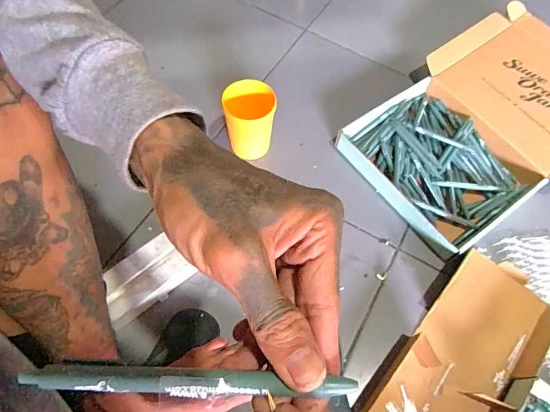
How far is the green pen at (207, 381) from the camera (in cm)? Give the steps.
Edge pixels: (18, 375), (356, 390)
True size parallel to the image plane ~ 14.7 cm
Size in the image = sqrt((356 - 18)**2 + (390 - 375)**2) = 338 px
Focal length ~ 380 px
Depth = focal length * true size / size in the image = 380 * 14.7 / 338 = 16.5 cm
